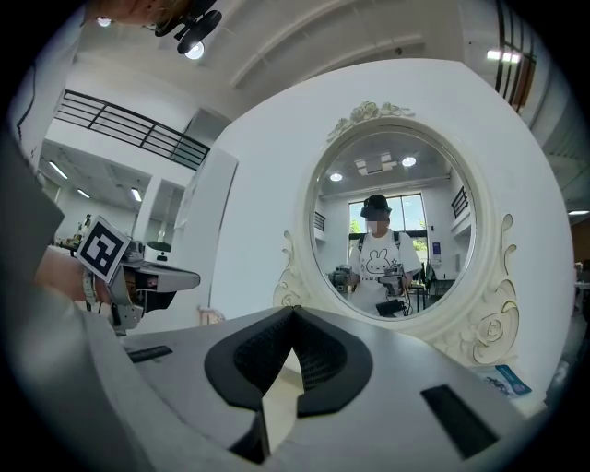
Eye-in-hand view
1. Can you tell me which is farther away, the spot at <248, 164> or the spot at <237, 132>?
the spot at <237, 132>
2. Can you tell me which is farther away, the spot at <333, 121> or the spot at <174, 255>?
the spot at <174, 255>
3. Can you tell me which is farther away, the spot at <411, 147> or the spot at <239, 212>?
the spot at <239, 212>
